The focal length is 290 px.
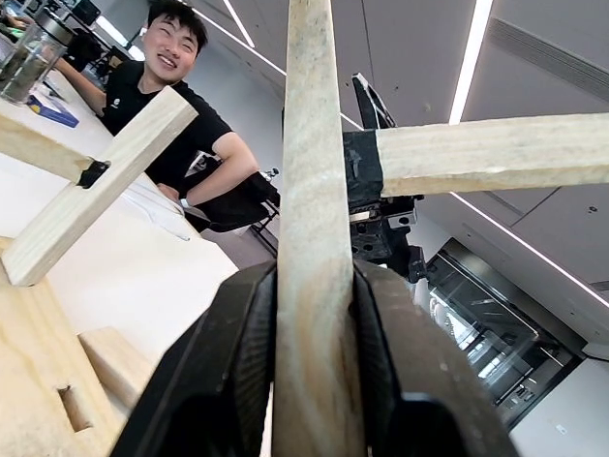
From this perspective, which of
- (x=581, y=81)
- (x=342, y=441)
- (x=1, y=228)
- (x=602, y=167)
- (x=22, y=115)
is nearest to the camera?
(x=342, y=441)

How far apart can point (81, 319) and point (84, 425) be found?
0.127 m

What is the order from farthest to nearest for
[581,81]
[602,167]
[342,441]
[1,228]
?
1. [581,81]
2. [1,228]
3. [602,167]
4. [342,441]

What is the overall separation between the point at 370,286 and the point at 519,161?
0.089 m

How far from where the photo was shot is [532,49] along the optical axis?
189.6 cm

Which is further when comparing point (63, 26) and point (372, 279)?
point (63, 26)

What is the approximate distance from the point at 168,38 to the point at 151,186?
49.3 cm

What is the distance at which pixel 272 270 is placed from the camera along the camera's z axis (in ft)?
0.264

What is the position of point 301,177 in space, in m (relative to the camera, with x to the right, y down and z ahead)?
(-0.001, -0.016, 0.094)

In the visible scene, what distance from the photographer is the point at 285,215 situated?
0.290 ft

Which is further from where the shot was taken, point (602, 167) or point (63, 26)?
point (63, 26)

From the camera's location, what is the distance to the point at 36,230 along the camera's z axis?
25.4cm

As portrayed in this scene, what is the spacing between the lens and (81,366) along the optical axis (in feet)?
0.738

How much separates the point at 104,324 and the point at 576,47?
8.271 ft

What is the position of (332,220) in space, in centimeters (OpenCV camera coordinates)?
(0.8, -0.2, 8.6)

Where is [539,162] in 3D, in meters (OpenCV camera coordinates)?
(0.089, -0.025, 0.112)

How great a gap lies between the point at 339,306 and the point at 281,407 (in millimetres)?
28

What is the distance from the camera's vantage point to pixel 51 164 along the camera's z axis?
9.14 inches

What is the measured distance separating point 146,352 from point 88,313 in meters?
0.071

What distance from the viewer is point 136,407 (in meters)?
0.049

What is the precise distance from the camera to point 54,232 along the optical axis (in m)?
0.252

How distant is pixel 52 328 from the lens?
9.17 inches

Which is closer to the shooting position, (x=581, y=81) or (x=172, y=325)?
(x=172, y=325)
